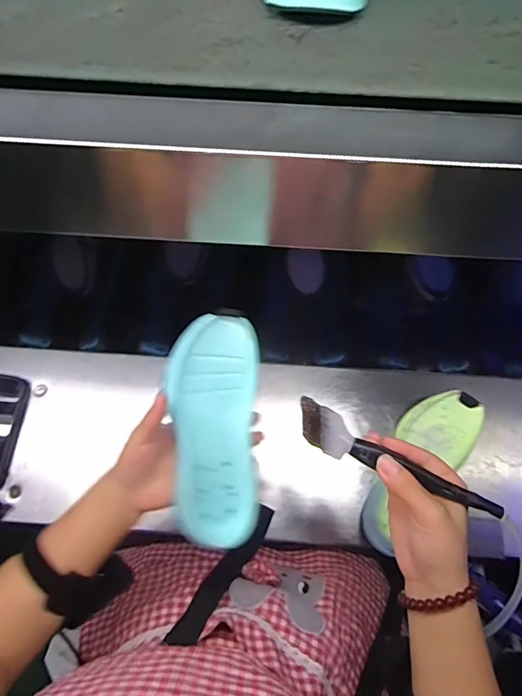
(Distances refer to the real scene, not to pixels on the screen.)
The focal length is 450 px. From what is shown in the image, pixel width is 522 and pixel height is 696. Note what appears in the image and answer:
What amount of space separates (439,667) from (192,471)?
9.58 inches

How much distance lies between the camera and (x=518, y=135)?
0.906 feet

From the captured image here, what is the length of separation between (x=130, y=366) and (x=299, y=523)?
1.306 feet

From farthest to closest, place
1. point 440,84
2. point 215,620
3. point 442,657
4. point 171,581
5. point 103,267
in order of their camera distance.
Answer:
point 103,267 > point 171,581 > point 215,620 > point 442,657 > point 440,84

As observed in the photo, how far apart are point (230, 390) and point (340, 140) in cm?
23.8

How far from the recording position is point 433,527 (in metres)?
0.334

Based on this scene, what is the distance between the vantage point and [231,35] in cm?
31.0

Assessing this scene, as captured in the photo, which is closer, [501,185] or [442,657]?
[442,657]

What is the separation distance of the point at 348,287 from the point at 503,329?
0.885 ft

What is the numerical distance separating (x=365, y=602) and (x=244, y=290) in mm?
492

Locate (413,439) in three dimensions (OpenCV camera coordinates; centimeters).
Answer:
(20.4, 12.2, 60.9)

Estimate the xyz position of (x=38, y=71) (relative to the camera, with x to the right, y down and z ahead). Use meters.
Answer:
(-0.145, -0.180, 0.295)

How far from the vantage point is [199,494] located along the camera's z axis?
16.09 inches

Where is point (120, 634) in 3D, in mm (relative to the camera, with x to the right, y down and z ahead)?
(-152, 310, 491)

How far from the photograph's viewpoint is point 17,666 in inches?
14.52

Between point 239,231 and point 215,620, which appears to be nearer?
point 215,620

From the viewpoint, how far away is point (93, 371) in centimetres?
65.8

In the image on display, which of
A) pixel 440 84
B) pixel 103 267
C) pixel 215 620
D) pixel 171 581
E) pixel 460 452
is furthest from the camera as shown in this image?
pixel 103 267

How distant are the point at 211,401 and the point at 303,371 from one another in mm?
267

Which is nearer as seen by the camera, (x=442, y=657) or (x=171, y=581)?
(x=442, y=657)

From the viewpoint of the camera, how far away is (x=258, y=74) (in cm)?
29.8

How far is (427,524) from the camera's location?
0.335m

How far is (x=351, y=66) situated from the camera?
0.986 ft
